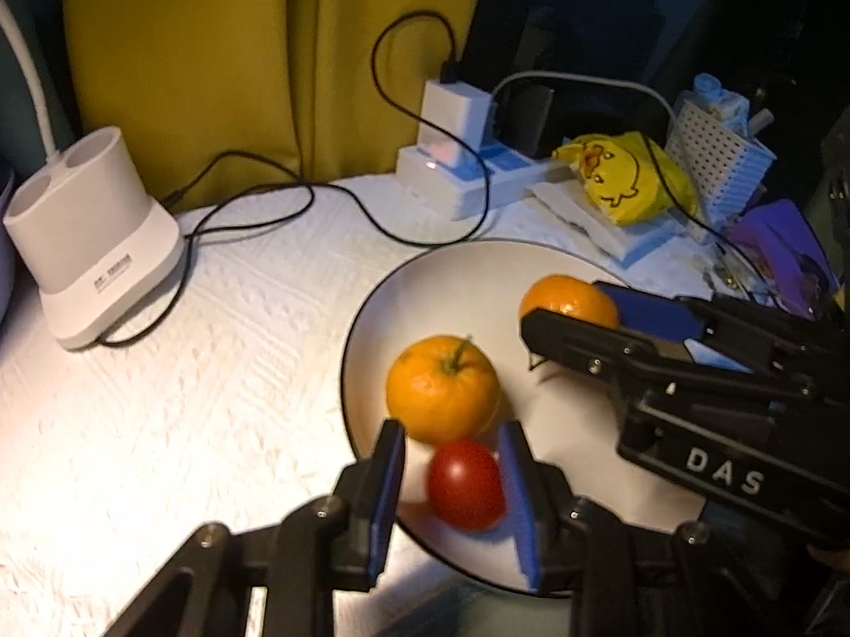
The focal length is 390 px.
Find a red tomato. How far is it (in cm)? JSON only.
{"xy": [463, 478], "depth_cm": 12.0}
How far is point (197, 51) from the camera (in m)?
0.143
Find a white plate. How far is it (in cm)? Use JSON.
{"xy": [467, 288], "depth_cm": 20.1}
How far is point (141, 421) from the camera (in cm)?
13.3
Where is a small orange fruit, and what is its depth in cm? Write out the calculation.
Location: (442, 385)
Opposite edges: (386, 400), (496, 378)
Size in the image = √((496 - 386)² + (400 - 378)²) = 112 px
Physical size ≈ 4.1 cm
Depth = focal length × physical size / size in the image = 390 × 4.1 / 112 = 14.3 cm
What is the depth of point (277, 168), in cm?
25.3
